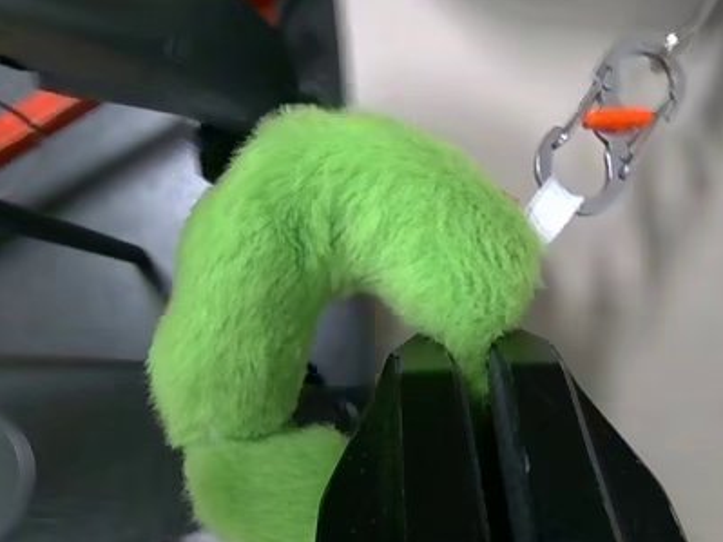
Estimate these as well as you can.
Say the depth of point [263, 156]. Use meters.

around 0.098 meters

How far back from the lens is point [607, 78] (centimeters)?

around 13.4 centimeters

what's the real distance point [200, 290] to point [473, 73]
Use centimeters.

around 7.3 centimeters

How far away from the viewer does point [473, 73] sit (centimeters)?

around 13.9 centimeters

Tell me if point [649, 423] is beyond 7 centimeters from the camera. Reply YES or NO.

YES

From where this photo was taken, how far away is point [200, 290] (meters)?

around 0.097 meters

